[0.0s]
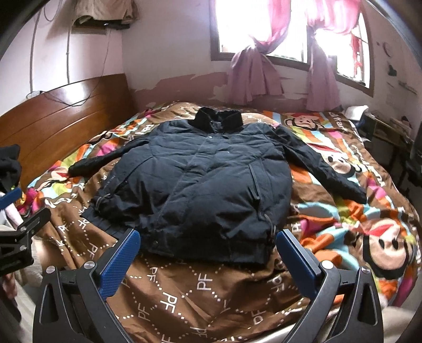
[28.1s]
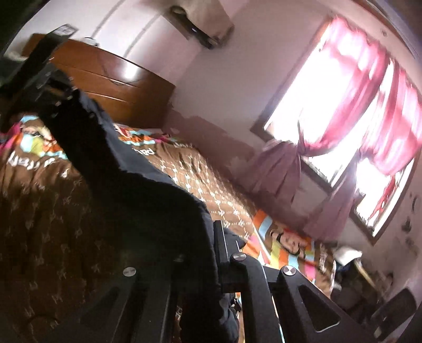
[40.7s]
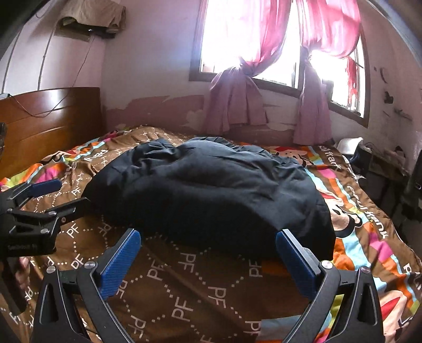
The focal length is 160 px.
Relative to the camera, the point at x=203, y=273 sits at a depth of 20.4 cm.
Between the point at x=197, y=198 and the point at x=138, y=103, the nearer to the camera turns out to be the point at x=197, y=198.
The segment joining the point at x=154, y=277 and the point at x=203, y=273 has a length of 7.2 cm.
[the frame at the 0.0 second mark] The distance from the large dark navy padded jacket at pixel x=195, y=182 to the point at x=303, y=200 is 29.3 cm.
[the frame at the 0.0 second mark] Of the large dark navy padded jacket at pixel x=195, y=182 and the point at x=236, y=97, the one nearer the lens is the large dark navy padded jacket at pixel x=195, y=182.
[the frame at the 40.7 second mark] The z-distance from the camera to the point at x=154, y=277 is 19.5 cm.
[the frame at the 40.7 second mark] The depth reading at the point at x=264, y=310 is 15.7 cm.
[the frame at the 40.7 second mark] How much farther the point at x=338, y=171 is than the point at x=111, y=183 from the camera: 48.0 cm.
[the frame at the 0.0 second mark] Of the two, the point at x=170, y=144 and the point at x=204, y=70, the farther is the point at x=204, y=70.
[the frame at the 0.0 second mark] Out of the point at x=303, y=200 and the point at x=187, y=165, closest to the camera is the point at x=303, y=200.
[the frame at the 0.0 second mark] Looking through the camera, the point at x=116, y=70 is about 108.4 cm away.
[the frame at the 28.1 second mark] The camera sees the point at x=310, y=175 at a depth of 114.2 cm.
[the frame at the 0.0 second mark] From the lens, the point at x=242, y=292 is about 21.0 cm away.
